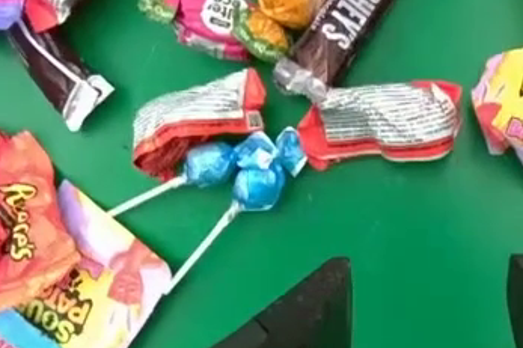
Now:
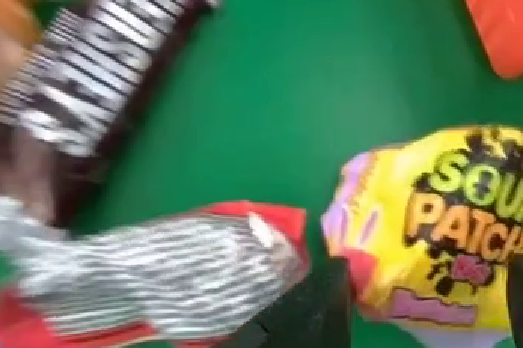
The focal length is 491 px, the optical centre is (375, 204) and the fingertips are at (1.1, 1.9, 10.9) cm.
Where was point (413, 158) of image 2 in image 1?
out of view
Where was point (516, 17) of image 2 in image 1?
out of view
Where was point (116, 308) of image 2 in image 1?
[358, 127]
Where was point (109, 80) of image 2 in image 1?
[361, 9]
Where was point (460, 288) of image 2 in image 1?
out of view
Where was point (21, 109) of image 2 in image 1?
[320, 22]
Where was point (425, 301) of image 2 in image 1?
out of view
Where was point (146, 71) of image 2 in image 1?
[378, 4]
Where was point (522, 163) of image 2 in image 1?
out of view
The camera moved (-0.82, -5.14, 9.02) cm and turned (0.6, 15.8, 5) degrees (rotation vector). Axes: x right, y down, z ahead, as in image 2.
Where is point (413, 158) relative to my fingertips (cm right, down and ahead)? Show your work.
Match in image 1: out of view, so can't triangulate
Depth: about 11.4 cm
Right of the camera = (x - centre x) * depth / focal length = (413 - 375) * 11.4 / 491 = 0.9 cm
Down from the camera = (y - centre y) * depth / focal length = (158 - 204) * 11.4 / 491 = -1.1 cm
Offset = (right, down, depth) - fingertips = (0.9, -1.1, 11.4) - (1.1, 1.9, 10.9) = (-0.2, -3.0, 0.5) cm
Is that point where the fingertips would close? no
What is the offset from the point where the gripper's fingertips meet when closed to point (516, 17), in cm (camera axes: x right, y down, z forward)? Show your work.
Match in image 1: out of view, so can't triangulate
Depth: about 11.7 cm
Right of the camera = (x - centre x) * depth / focal length = (516 - 375) * 11.7 / 491 = 3.4 cm
Down from the camera = (y - centre y) * depth / focal length = (17 - 204) * 11.7 / 491 = -4.5 cm
Offset = (right, down, depth) - fingertips = (3.4, -4.5, 11.7) - (1.1, 1.9, 10.9) = (2.3, -6.4, 0.8) cm
Is that point where the fingertips would close? no
